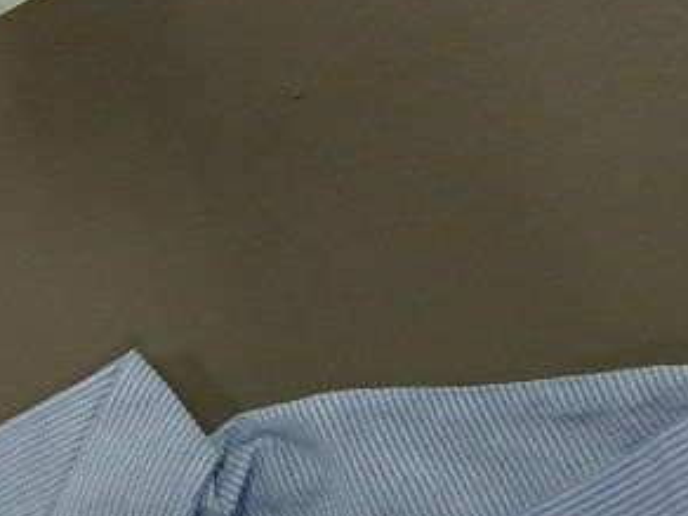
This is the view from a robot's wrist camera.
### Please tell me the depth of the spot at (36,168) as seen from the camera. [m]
0.389 m.

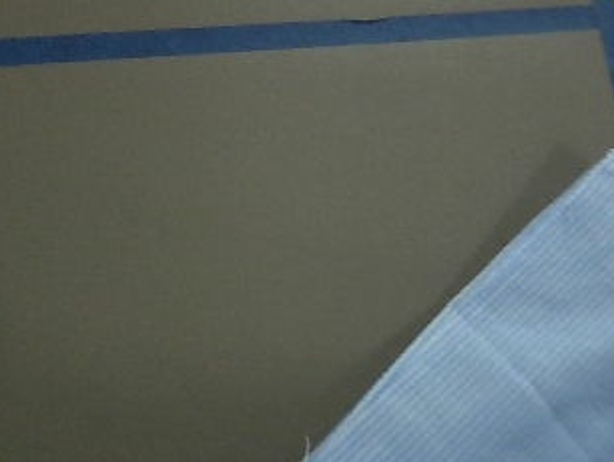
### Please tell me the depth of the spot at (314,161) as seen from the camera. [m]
0.325 m.

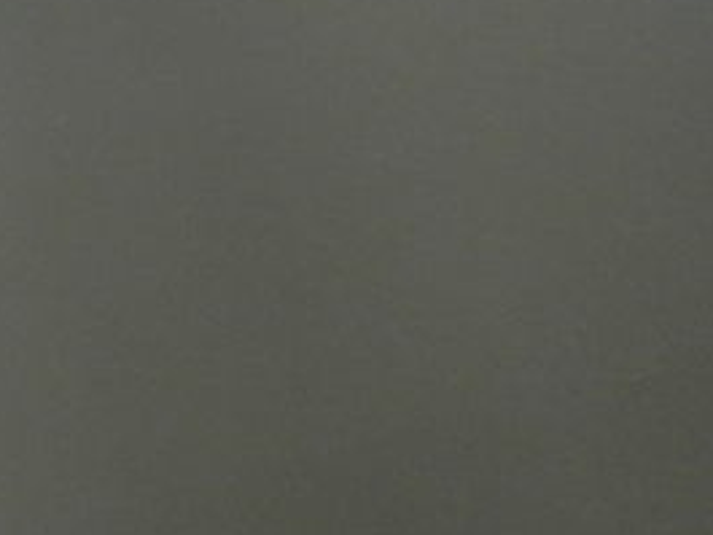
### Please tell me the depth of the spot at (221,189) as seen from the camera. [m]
0.498 m.

